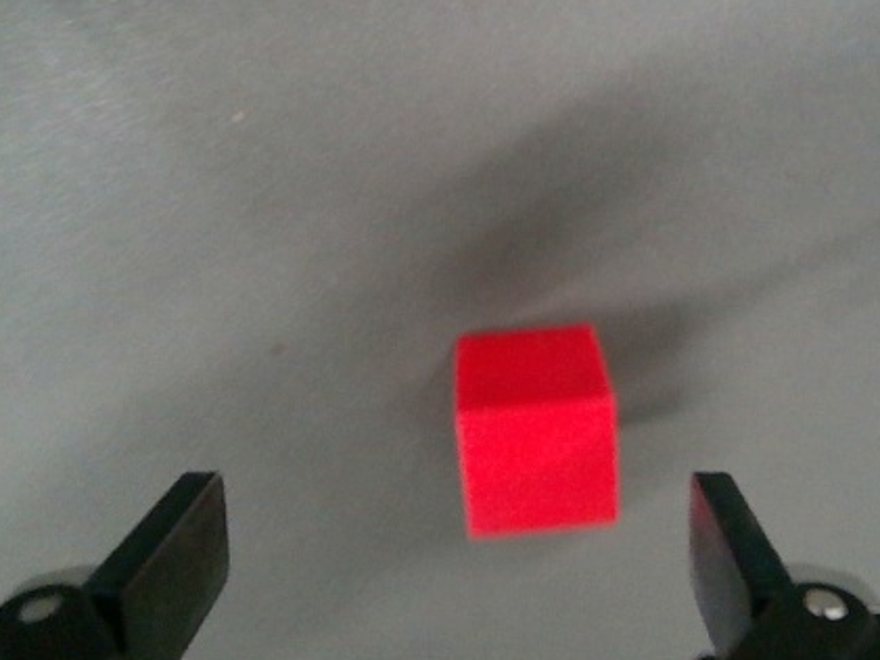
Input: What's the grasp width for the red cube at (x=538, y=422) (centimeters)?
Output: Best guess: 3.3 cm.
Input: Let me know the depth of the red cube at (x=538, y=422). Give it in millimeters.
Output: Its depth is about 170 mm.
